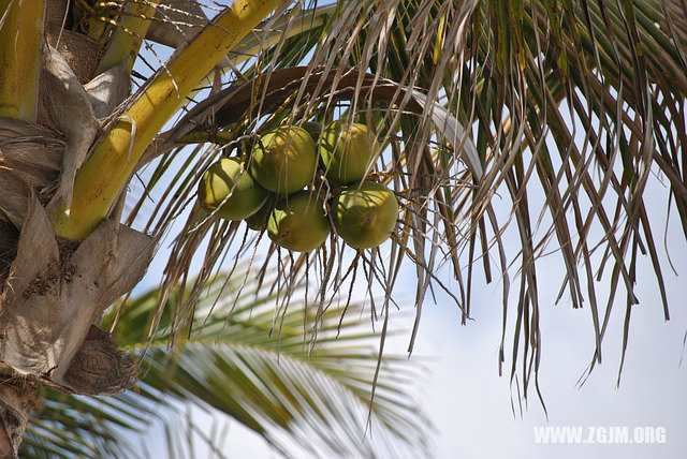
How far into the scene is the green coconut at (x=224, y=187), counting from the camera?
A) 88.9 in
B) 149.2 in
B) 149.2 in
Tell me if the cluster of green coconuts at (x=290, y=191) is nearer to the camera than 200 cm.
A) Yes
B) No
B) No
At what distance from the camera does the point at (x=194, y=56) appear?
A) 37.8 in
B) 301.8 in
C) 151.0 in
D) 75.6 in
C) 151.0 in
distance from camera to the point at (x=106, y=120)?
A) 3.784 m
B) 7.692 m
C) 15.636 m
A) 3.784 m
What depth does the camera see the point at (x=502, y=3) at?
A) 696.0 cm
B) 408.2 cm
B) 408.2 cm
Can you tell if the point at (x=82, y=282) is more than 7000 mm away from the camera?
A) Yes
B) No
B) No
